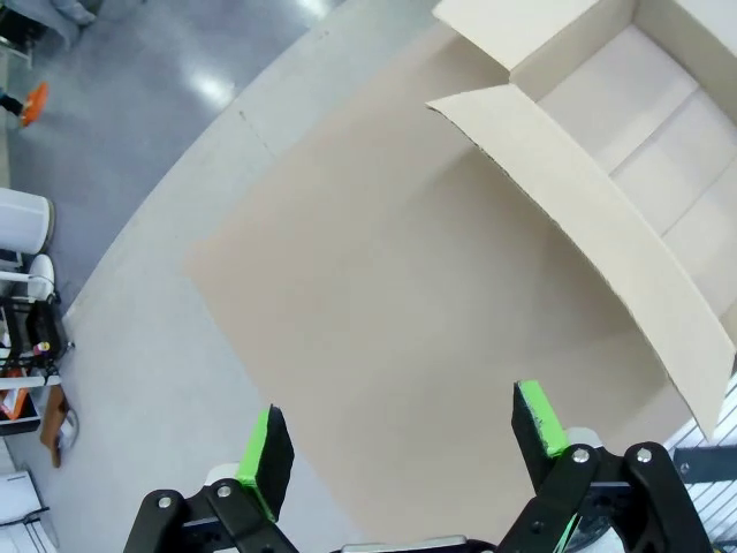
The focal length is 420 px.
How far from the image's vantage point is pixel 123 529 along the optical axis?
179.6 centimetres

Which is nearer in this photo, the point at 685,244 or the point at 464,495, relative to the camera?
the point at 685,244

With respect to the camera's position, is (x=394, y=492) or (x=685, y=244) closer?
(x=685, y=244)

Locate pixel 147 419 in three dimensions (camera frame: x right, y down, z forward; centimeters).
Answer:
(-104.4, 66.9, 174.3)

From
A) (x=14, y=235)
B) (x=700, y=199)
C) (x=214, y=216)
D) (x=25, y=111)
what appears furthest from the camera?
(x=25, y=111)

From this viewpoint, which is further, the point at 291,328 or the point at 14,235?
the point at 14,235

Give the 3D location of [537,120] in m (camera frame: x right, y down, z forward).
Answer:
(0.156, -0.145, 0.337)

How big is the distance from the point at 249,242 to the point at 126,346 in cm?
167.7

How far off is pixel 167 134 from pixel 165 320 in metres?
0.931

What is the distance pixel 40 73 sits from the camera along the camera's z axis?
2668mm

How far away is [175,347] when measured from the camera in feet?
5.589

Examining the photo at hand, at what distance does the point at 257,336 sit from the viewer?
21.60 inches

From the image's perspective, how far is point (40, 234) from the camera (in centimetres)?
210.6

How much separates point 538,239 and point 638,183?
14.2 centimetres

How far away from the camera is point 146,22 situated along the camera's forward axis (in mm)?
2084

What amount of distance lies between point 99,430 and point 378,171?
224.4cm

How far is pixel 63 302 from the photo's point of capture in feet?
6.800

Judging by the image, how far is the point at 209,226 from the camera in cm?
169.1

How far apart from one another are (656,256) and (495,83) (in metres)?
0.292

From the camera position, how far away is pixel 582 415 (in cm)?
40.9

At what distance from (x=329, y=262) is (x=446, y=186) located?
0.170 metres

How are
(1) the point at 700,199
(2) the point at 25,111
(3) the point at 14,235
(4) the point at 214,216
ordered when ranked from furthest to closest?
(2) the point at 25,111
(3) the point at 14,235
(4) the point at 214,216
(1) the point at 700,199

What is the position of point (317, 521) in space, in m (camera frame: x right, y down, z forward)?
(-0.180, 0.898, 1.375)
